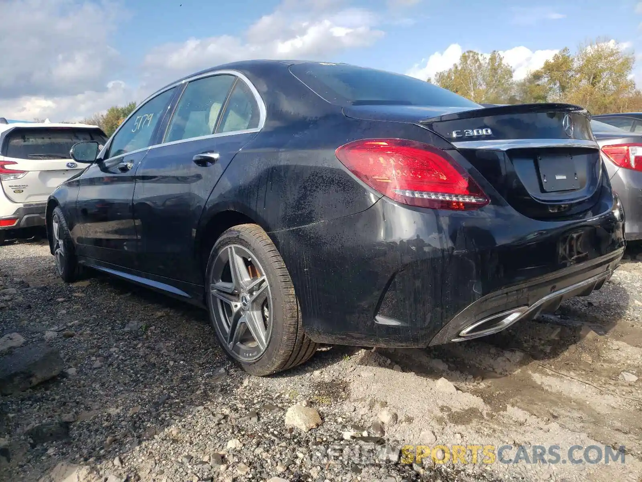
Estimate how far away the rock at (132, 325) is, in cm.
347.7
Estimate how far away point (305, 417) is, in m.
2.170
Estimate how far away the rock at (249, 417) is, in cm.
223.0
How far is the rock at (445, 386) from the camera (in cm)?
237.1
